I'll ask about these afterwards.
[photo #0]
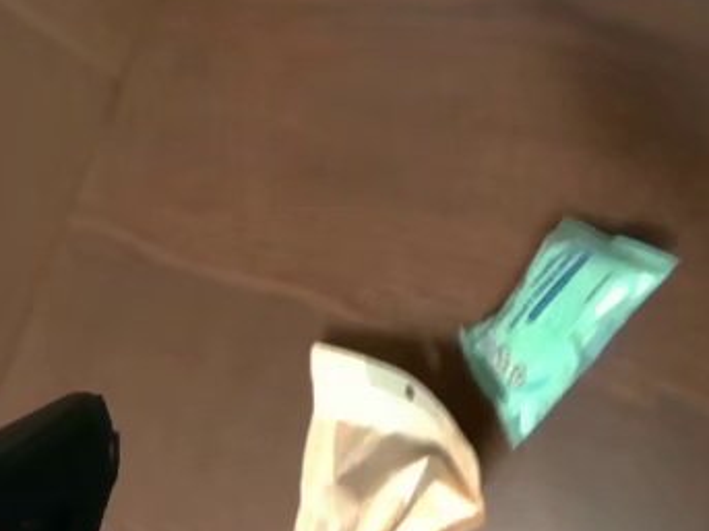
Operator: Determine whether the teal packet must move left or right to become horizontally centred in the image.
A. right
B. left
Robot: B.
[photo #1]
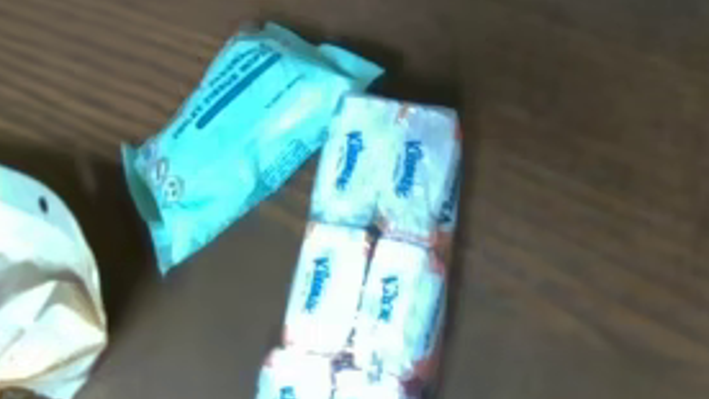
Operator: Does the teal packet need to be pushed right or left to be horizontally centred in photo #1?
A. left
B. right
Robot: B.
